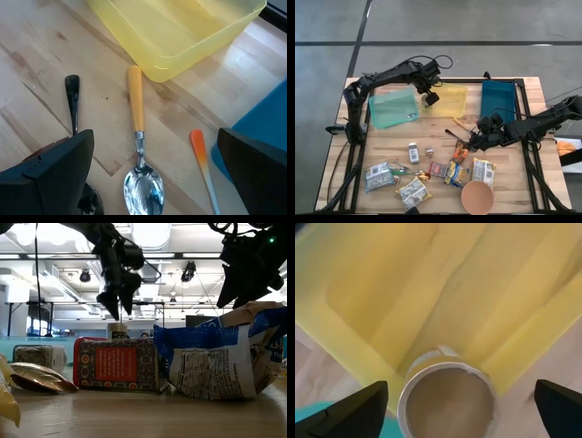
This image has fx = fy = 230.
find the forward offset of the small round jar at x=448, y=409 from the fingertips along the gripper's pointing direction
0.013 meters

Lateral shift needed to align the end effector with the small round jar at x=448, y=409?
0.006 meters to the left

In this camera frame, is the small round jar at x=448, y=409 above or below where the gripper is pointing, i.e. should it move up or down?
down

